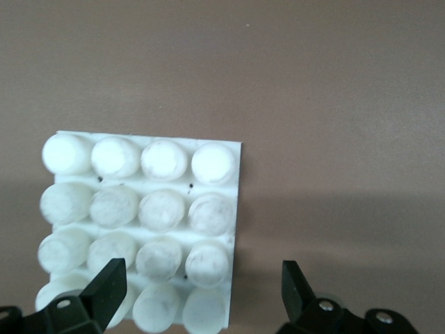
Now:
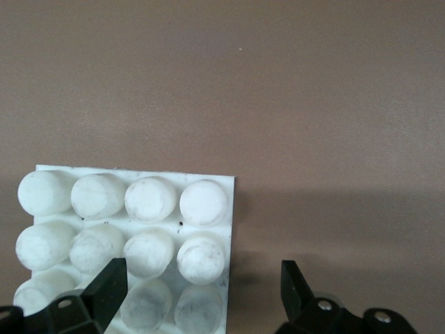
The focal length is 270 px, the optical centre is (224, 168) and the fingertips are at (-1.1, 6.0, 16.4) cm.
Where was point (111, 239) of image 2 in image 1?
[128, 197]
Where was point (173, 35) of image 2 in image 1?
[184, 12]
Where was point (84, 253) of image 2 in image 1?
[104, 208]
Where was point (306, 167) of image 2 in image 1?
[307, 134]
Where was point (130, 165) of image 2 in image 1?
[144, 132]
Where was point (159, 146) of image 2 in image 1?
[171, 115]
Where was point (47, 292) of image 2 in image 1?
[70, 244]
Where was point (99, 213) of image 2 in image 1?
[117, 171]
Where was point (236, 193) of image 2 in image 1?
[242, 158]
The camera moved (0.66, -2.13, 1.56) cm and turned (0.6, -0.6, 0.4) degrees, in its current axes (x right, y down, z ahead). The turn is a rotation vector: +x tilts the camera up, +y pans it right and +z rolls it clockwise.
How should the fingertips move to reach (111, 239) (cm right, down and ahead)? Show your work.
Same point in image 1: (128, 197)
Lens distortion: small
With the camera's turn undone = (128, 197) rotated by (-0.6, 0.6, -0.4) degrees = (131, 200)
Shift in y = 200 - 239 = -39 px
Pixels from centre = 200 - 168 = 32 px
Depth = (focal length · move down - pixels from centre · move ahead) / shift = (270 · (-2.13) - 32 · 1.56) / (-39) = (-575.1 - 49.92) / (-39) = -625.02 / (-39) = 16.0 cm
Right of the camera = (x - centre x) · depth / focal length = (111 - 224) · 16.0 / 270 = -6.7 cm
Down from the camera = (y - centre y) · depth / focal length = (239 - 168) · 16.0 / 270 = 4.2 cm
Offset = (right, down, depth) - fingertips = (-6.7, 4.2, 16.0) - (-1.1, 6.0, 16.4) = (-5.6, -1.8, -0.4) cm
Would closing now pinch that exact spot? no
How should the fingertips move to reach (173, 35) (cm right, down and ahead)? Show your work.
Same point in image 1: (184, 12)
Lens distortion: small
With the camera's turn undone = (184, 12) rotated by (-0.6, 0.6, -0.4) degrees = (186, 16)
Shift in y = 16 - 35 = -19 px
Pixels from centre = 16 - 168 = -152 px
Depth = (focal length · move down - pixels from centre · move ahead) / shift = (270 · (-2.13) - (-152) · 1.56) / (-19) = (-575.1 - (-237.12)) / (-19) = -337.98 / (-19) = 17.8 cm
Right of the camera = (x - centre x) · depth / focal length = (173 - 224) · 17.8 / 270 = -3.4 cm
Down from the camera = (y - centre y) · depth / focal length = (35 - 168) · 17.8 / 270 = -8.8 cm
Offset = (right, down, depth) - fingertips = (-3.4, -8.8, 17.8) - (-1.1, 6.0, 16.4) = (-2.3, -14.8, 1.4) cm
Would closing now pinch that exact spot? no
